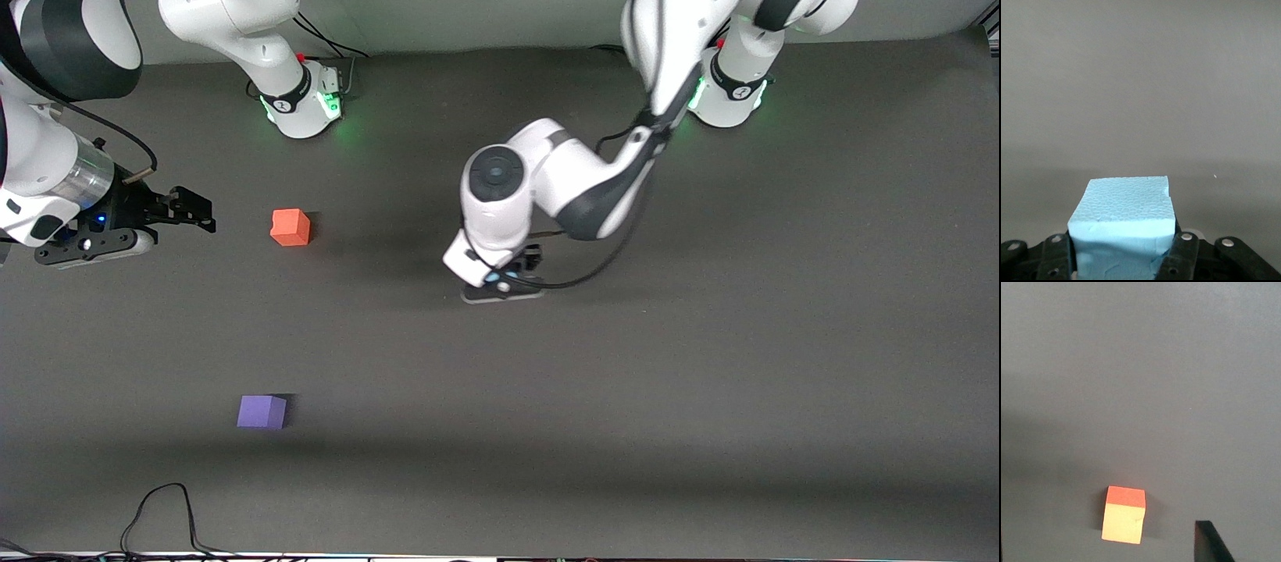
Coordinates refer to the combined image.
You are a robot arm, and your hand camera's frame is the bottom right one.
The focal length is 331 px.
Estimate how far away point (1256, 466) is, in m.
0.52
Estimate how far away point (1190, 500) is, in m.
0.54
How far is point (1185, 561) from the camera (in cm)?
57.0
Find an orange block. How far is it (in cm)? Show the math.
Position in the image: (1124, 515)
Opposite edges: (1120, 541), (1127, 488)
Size in the image = √((1127 - 1120)² + (541 - 488)²) = 53 px
Real size ≈ 8.2 cm
Distance from the camera = focal length × real size / size in the image = 331 × 8.2 / 53 = 51.2 cm
